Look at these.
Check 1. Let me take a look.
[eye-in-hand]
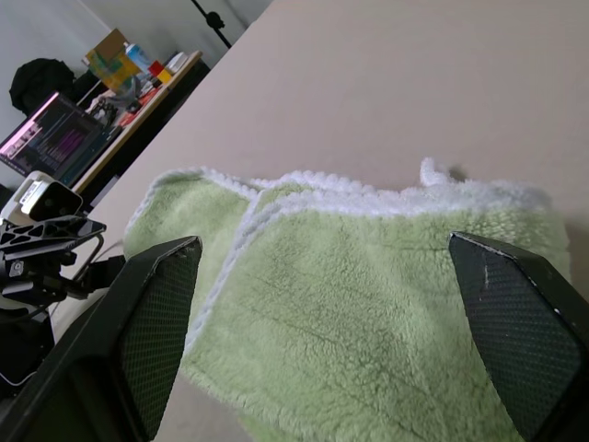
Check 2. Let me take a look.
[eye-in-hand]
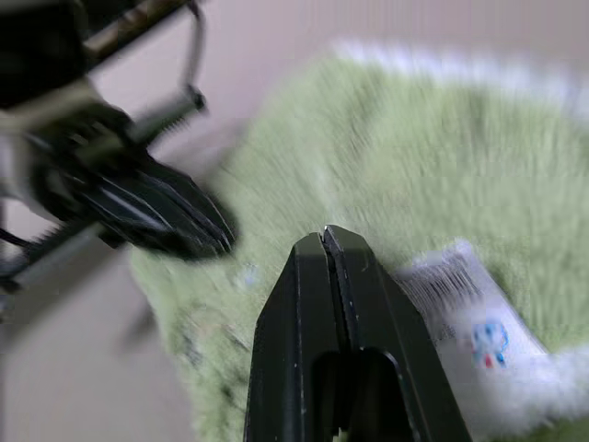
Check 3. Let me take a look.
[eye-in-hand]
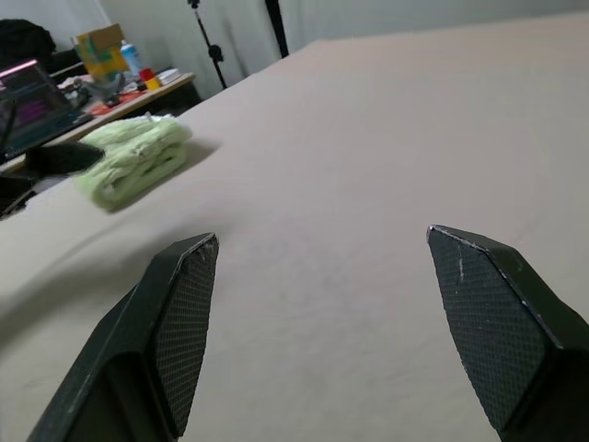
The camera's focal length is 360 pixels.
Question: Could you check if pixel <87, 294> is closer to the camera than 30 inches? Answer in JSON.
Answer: {"answer": true}

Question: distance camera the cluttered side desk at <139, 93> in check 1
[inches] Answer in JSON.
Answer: {"answer_in": 50.4}

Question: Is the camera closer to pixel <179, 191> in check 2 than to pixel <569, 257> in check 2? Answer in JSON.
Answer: {"answer": false}

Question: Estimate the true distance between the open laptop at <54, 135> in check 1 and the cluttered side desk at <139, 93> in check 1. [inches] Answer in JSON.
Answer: {"answer_in": 12.3}

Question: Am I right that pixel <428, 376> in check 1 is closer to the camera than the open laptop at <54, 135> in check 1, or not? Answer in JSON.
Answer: {"answer": true}

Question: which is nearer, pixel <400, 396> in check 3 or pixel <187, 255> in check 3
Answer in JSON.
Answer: {"answer": "pixel <187, 255> in check 3"}

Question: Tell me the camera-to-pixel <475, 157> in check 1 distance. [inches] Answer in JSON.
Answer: {"answer_in": 6.6}

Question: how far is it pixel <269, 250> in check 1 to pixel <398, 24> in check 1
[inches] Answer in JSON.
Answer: {"answer_in": 9.6}

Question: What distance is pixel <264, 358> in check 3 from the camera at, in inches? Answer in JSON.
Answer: {"answer_in": 8.0}

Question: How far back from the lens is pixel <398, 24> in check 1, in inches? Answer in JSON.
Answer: {"answer_in": 12.1}

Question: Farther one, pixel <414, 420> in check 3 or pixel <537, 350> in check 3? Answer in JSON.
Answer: {"answer": "pixel <414, 420> in check 3"}

